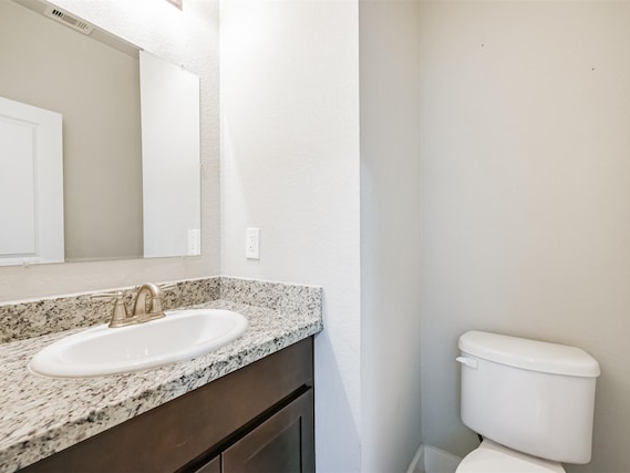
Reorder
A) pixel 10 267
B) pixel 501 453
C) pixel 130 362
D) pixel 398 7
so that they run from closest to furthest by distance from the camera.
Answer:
1. pixel 130 362
2. pixel 10 267
3. pixel 501 453
4. pixel 398 7

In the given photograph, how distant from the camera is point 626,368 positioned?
1.05 metres

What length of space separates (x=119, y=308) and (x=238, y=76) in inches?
38.5

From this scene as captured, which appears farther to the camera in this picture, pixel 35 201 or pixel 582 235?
pixel 582 235

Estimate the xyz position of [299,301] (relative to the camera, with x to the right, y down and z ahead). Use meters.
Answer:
(-0.05, 0.23, 1.06)

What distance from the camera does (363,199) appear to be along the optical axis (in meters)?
0.96

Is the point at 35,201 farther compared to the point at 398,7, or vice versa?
the point at 398,7

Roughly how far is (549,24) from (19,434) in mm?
1864

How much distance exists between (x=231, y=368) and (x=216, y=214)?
2.50ft

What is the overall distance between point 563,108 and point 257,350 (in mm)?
1392

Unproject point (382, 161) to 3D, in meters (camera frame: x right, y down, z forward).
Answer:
(0.25, -0.27, 1.09)

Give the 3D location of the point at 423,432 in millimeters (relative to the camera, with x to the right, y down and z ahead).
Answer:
(532, 957, 1468)

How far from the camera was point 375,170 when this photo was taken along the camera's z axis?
1.04 meters

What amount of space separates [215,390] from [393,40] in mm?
1331

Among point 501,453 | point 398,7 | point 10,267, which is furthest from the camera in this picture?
point 398,7

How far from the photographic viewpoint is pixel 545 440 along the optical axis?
990 millimetres

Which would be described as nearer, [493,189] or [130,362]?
[130,362]

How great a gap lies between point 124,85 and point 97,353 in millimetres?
872

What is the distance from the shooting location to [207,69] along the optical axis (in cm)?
129

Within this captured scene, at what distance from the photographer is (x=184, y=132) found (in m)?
1.23

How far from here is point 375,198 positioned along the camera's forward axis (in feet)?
3.42

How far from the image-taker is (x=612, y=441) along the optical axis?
1078 mm

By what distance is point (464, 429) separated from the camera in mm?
1362
